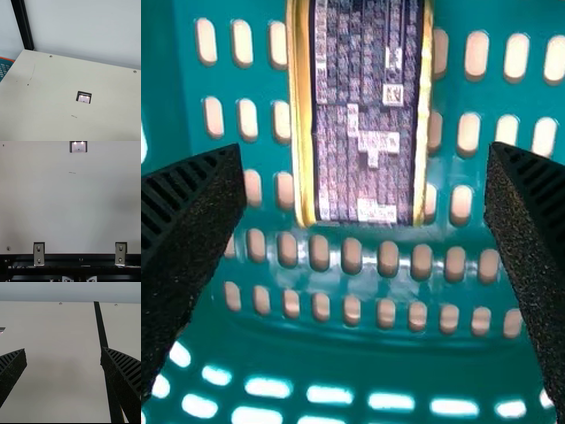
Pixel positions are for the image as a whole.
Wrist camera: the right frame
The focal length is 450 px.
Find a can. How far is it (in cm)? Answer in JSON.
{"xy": [369, 102], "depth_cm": 16.0}
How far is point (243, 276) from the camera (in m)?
0.26
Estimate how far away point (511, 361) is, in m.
0.26
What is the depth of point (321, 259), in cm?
24.8
